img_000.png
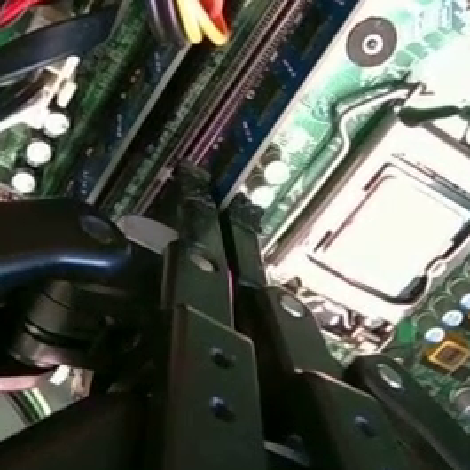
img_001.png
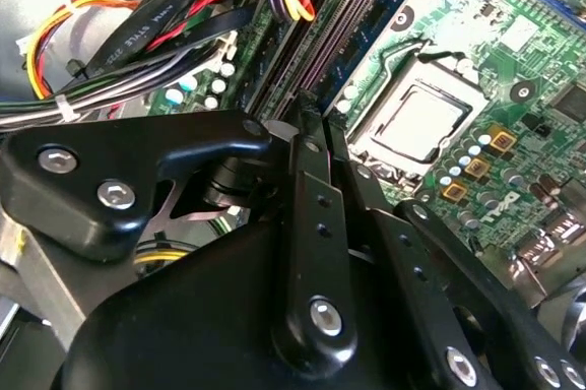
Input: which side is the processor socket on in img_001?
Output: right
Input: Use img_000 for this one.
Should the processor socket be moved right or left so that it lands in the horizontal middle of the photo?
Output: left
